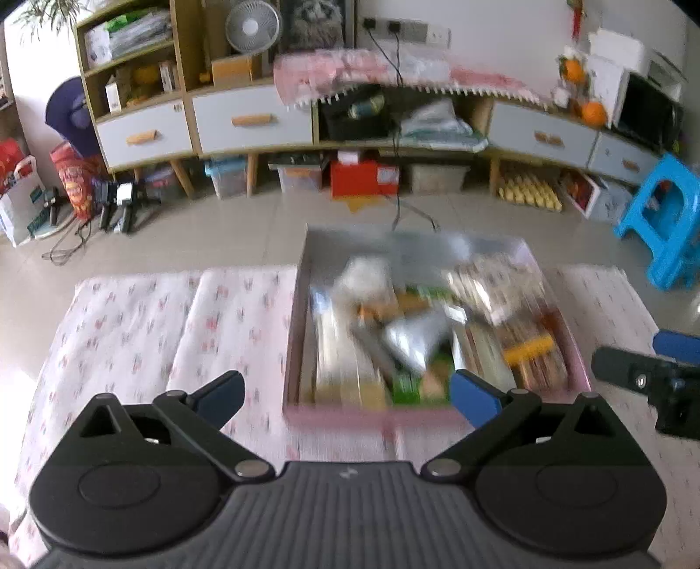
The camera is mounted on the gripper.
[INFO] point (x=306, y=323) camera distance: 26.0 cm
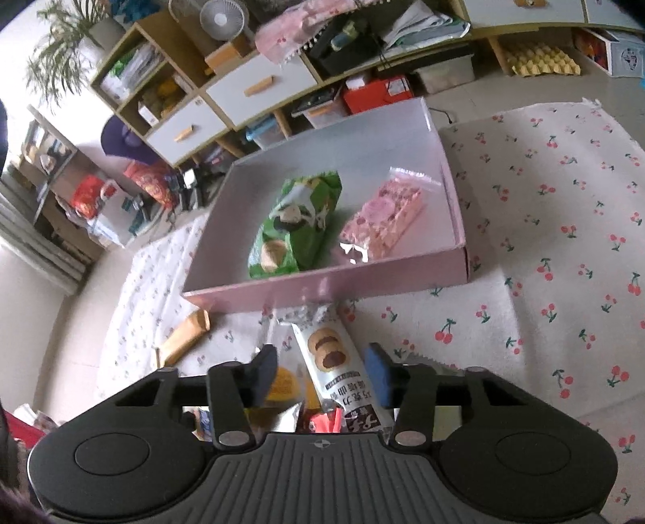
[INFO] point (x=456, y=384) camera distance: 7.9 cm
